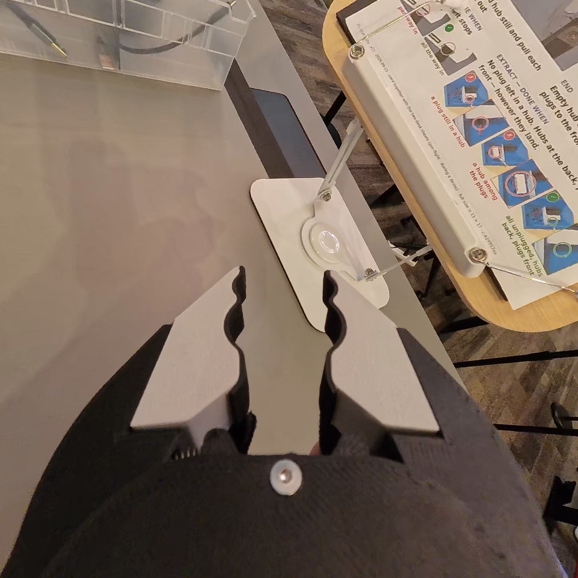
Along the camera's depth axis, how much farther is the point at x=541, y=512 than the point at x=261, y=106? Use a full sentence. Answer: Seen from the camera, the point at x=541, y=512 lies further off than the point at x=261, y=106 by about 120.4 centimeters.
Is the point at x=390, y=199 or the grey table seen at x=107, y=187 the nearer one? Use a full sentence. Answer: Out of the point at x=390, y=199 and the grey table seen at x=107, y=187, closest to the camera is the grey table seen at x=107, y=187.
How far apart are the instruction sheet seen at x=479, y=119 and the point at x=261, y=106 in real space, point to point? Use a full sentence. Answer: The direct distance between the instruction sheet seen at x=479, y=119 and the point at x=261, y=106 works out to 33.0 centimeters.
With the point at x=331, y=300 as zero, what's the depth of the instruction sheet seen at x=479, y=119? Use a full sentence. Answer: The range offset of the instruction sheet seen at x=479, y=119 beyond the point at x=331, y=300 is 10.6 centimeters.
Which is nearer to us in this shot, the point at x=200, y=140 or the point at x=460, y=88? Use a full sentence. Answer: In this photo, of the point at x=200, y=140 and the point at x=460, y=88, the one closer to the camera is the point at x=460, y=88.
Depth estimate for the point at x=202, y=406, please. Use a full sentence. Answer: The point at x=202, y=406 lies at roughly 6.5 centimeters from the camera.
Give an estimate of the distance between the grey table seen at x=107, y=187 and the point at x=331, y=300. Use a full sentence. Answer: The estimated distance from the point at x=331, y=300 to the grey table seen at x=107, y=187 is 27.3 centimeters.
